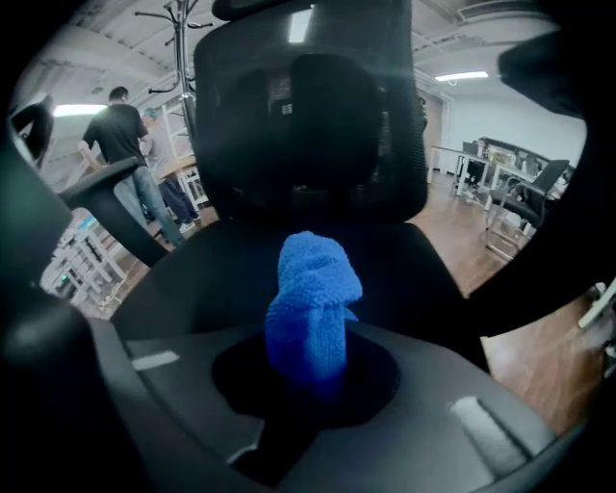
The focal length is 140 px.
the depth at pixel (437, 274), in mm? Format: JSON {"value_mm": 153}
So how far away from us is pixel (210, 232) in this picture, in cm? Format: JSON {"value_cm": 29.7}
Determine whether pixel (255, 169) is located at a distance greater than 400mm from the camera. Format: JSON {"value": false}
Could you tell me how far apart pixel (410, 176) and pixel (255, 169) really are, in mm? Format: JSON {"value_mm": 277}
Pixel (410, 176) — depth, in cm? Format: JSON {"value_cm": 20.0}
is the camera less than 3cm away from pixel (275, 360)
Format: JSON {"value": false}
